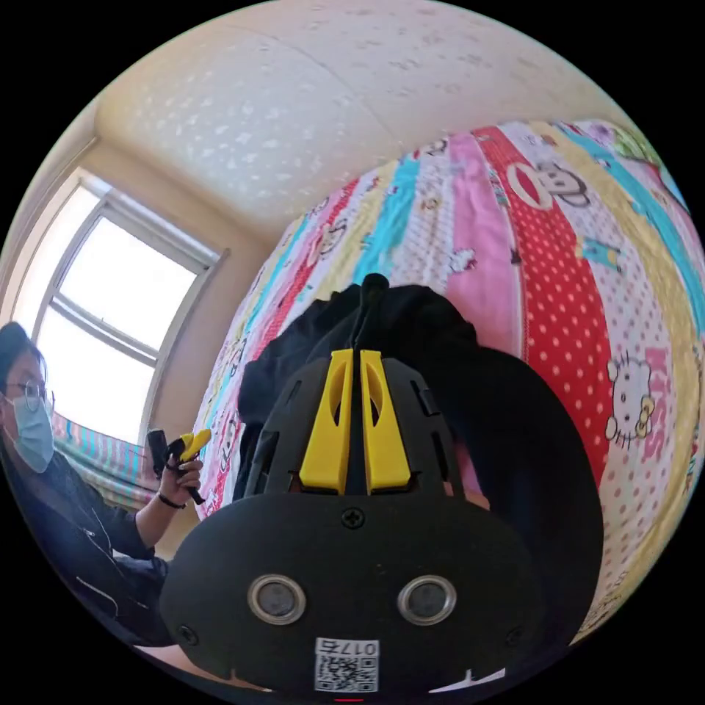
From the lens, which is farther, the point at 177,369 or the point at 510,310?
the point at 177,369

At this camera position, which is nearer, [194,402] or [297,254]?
[297,254]

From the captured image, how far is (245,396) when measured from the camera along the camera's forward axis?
44.7cm

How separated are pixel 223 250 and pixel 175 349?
2.615 feet

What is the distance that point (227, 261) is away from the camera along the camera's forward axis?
1.25 meters

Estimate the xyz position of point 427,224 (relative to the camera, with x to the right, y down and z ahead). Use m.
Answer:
(0.149, -0.274, 0.349)

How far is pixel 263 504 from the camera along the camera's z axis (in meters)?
0.04

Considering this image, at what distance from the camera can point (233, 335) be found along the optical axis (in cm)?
90.6

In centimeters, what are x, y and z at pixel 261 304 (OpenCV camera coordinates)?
(-40.2, -23.6, 81.3)

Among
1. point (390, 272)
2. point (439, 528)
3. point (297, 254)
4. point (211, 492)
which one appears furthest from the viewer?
point (297, 254)

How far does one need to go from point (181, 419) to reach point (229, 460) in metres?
1.07

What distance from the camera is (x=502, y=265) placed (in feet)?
0.70

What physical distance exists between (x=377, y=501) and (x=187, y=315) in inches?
62.67

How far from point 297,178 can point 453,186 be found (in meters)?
0.92

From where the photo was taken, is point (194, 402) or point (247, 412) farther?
point (194, 402)

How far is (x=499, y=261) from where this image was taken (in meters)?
0.22

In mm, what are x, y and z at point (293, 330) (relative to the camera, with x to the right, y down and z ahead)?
(-130, -60, 425)

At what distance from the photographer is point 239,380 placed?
0.62 meters

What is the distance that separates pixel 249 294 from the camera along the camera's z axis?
3.272 feet

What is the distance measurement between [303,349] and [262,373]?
0.14 meters

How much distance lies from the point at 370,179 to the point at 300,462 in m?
0.96

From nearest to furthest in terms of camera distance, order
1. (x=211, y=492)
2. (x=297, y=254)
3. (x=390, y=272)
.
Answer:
(x=390, y=272) → (x=211, y=492) → (x=297, y=254)

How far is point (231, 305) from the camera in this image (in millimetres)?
1311
